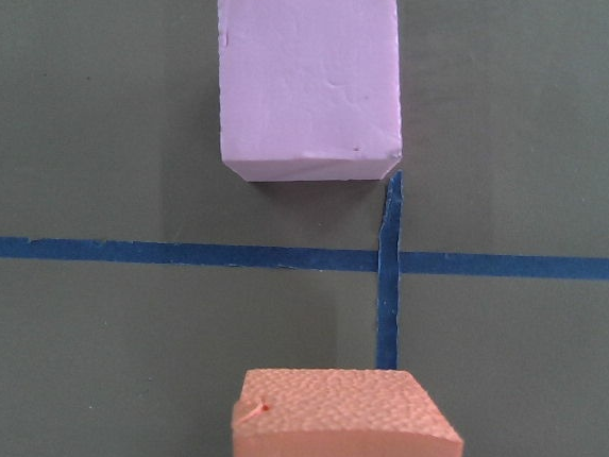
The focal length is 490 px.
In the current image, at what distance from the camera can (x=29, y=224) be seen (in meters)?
0.230

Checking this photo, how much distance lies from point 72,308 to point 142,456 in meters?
0.075

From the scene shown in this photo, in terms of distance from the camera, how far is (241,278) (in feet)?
0.744

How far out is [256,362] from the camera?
0.225 m

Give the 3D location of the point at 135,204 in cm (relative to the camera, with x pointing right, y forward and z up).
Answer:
(-7.8, 22.9, 1.1)

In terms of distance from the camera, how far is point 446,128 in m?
0.227

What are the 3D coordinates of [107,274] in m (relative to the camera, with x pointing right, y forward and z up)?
(-0.091, 0.228, -0.021)

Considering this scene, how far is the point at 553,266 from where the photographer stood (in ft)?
0.735

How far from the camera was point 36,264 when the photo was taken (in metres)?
0.229

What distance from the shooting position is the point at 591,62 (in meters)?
0.227

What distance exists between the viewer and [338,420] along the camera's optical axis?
11.9 cm

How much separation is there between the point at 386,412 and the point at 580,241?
150mm

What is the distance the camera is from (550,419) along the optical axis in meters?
0.221

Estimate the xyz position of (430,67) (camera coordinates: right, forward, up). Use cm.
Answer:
(5.9, 22.9, 7.5)

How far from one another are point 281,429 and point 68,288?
0.154m

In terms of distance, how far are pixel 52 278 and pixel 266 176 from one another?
0.365 ft

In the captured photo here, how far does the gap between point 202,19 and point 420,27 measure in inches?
4.02

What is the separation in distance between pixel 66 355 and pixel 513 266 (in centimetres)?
20.8
